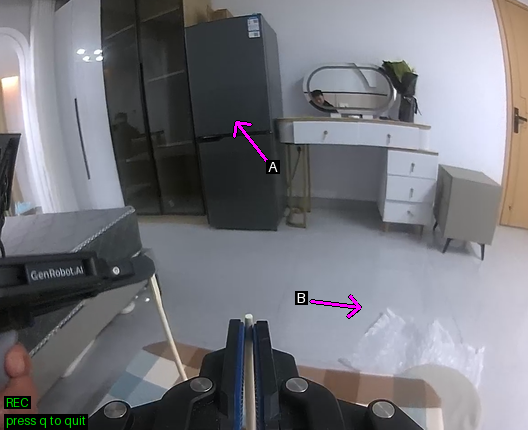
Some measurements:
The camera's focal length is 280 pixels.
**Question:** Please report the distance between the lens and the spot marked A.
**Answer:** 5.3 ft

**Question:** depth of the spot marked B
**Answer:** 3.6 ft

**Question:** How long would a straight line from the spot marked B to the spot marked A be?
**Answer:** 4.0 ft

